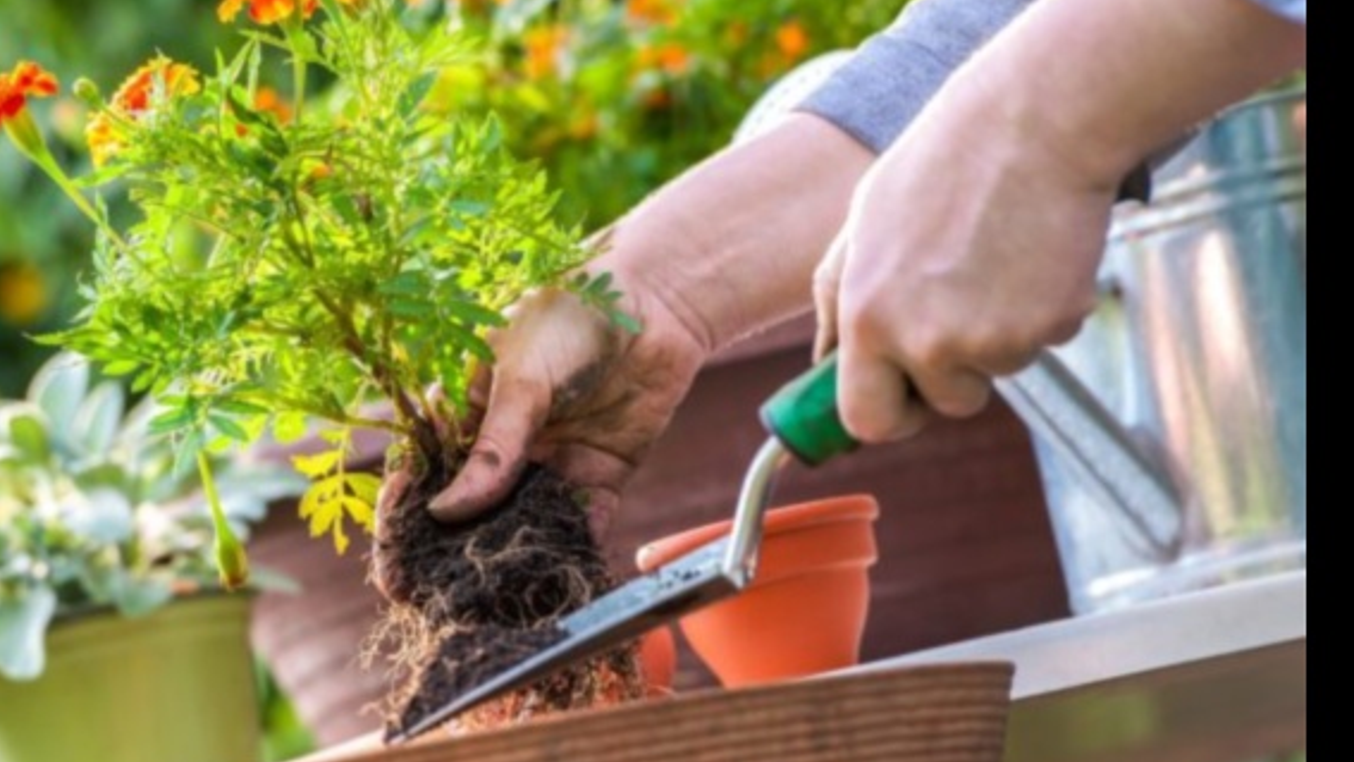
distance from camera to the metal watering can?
1.94 metres

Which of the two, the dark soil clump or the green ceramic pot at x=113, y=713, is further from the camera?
The green ceramic pot

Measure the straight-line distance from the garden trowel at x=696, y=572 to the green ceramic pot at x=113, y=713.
0.89 metres

